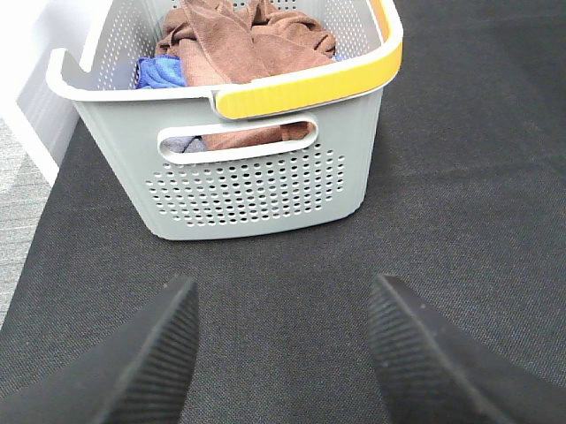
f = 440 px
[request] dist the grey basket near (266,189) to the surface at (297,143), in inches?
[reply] ~2.4 inches
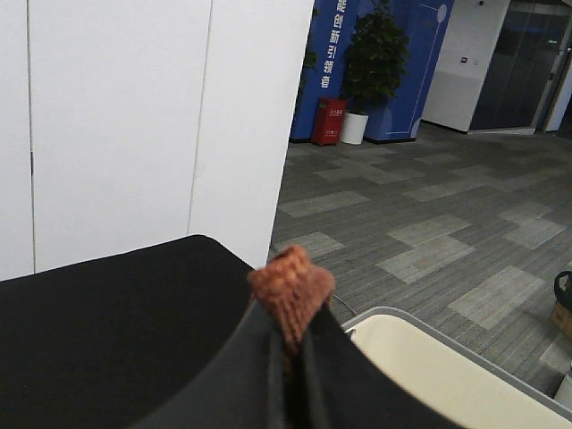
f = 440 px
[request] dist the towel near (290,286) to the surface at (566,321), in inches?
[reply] ~114.8 inches
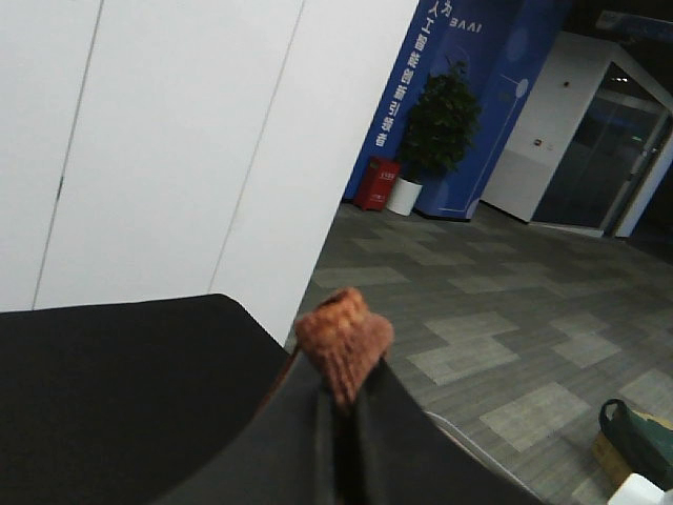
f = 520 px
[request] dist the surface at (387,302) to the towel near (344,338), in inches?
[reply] ~135.3 inches
